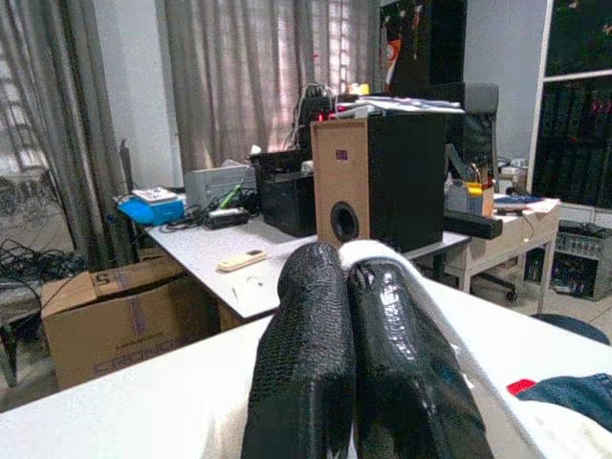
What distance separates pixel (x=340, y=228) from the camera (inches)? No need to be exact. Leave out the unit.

39

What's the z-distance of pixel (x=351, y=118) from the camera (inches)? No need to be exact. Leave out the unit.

37

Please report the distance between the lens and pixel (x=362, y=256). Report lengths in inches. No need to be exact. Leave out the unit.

3

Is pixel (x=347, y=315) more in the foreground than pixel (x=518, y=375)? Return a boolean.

true

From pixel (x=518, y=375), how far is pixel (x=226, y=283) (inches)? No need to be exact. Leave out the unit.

23

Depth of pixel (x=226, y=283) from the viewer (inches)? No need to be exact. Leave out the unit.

34

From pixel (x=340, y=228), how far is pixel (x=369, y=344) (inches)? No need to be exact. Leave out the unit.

37

